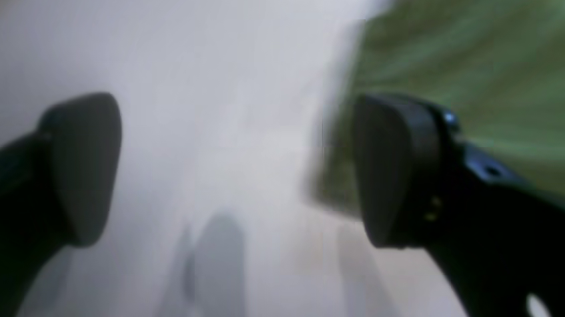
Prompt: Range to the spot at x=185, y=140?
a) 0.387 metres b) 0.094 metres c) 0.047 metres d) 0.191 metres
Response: d)

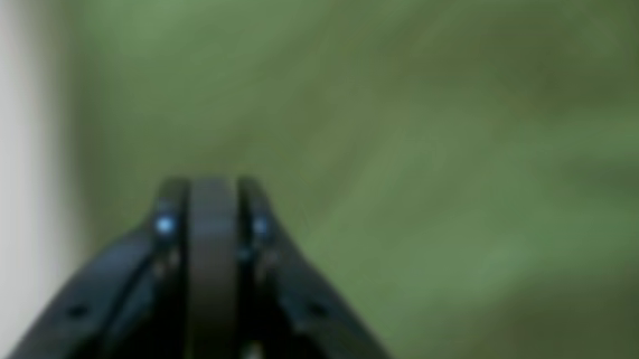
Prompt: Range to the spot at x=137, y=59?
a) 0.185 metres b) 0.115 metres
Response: a)

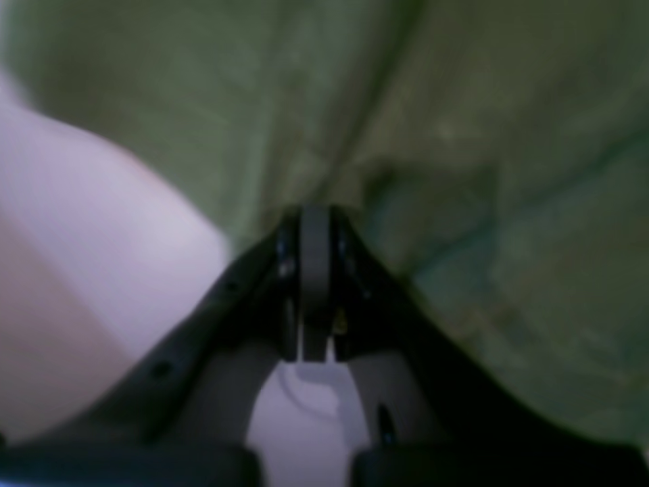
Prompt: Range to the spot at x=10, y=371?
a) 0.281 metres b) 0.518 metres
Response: a)

